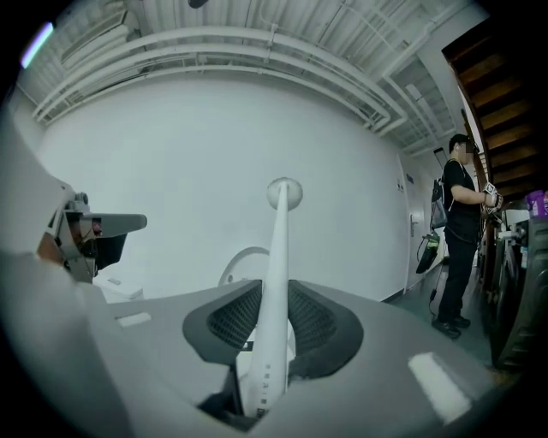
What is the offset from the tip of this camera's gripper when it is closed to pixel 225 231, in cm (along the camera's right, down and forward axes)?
(-28.5, 3.3, 61.0)

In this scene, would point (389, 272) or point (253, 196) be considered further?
point (389, 272)

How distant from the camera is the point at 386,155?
1424 millimetres

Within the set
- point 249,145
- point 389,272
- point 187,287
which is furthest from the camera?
point 389,272

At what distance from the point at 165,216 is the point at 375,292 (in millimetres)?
1870

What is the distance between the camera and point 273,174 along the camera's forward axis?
2.813 ft

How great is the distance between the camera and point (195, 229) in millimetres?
671

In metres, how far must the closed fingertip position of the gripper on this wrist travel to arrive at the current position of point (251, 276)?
0.63

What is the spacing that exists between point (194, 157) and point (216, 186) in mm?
257

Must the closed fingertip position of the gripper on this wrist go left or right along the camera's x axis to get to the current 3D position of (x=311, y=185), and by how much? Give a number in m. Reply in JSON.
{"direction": "right", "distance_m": 0.271}

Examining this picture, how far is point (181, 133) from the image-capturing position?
710mm

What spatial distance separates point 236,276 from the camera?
636 millimetres

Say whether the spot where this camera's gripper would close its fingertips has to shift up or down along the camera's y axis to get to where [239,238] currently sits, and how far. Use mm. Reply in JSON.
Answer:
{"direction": "down", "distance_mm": 74}

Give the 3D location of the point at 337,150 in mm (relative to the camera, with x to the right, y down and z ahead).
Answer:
(590, -628, 1088)

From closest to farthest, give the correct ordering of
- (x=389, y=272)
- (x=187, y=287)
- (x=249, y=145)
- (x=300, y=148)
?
(x=187, y=287) → (x=249, y=145) → (x=300, y=148) → (x=389, y=272)

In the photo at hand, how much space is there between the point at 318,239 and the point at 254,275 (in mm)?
498

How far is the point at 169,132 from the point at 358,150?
1.77m

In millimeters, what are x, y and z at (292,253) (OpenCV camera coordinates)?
(106, 239, 810)

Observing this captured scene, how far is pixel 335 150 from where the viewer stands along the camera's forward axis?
107.8cm

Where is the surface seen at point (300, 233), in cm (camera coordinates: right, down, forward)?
(16.1, 11.0, 84.7)

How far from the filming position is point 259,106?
0.92 metres

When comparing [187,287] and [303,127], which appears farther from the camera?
[303,127]

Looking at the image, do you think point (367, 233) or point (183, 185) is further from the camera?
point (367, 233)

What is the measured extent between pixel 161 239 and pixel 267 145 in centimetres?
93.7

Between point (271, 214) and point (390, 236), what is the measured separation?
139.0 centimetres

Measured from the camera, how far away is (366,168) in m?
1.20

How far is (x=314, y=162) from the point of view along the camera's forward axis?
3.207 ft
